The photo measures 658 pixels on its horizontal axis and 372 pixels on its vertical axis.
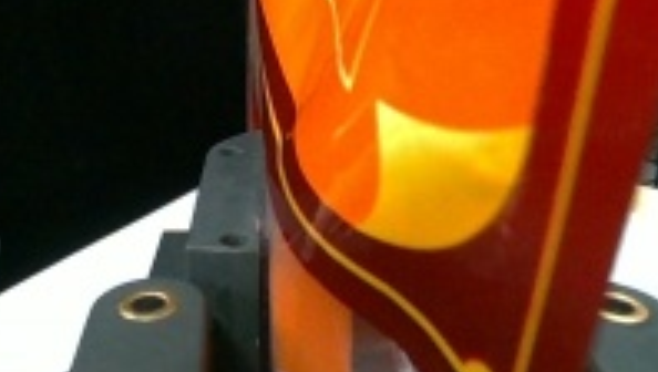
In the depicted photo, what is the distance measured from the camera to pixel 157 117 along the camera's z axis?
54.32 inches

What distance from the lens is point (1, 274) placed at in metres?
1.21

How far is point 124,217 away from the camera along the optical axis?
4.521 ft

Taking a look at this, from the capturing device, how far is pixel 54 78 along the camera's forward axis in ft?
3.96

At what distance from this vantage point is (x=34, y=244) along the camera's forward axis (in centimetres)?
124.5

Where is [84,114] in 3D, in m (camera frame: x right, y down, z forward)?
(-0.440, -0.128, 1.264)

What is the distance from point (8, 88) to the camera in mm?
1152

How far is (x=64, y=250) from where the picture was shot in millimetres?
1295

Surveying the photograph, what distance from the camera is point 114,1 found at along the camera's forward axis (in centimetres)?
125.5

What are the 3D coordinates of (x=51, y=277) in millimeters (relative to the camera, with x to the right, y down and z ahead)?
(-205, 68, 520)

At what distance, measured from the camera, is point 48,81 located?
3.940 ft

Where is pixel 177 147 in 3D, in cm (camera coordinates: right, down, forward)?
(-30.5, -7.7, 143.0)

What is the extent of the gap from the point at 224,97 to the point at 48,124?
0.39 metres
